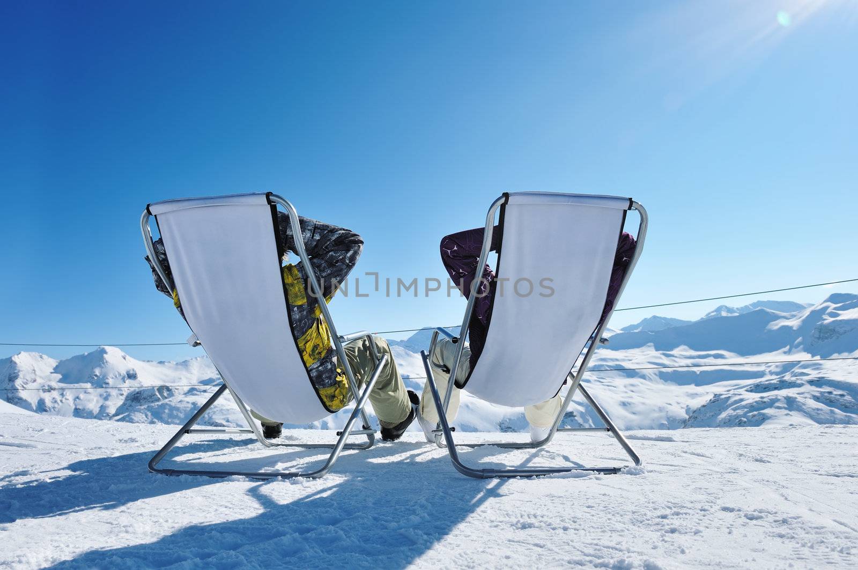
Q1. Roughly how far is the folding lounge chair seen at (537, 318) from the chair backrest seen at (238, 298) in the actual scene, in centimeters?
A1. 110.5 cm

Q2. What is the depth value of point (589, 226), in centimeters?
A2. 185.2 cm

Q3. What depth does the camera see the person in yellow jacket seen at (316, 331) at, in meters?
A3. 2.004 m

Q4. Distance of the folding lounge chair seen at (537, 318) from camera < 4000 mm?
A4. yes

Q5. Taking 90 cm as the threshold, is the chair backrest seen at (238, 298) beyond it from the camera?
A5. yes

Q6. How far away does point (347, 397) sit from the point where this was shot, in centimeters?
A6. 212.2 cm

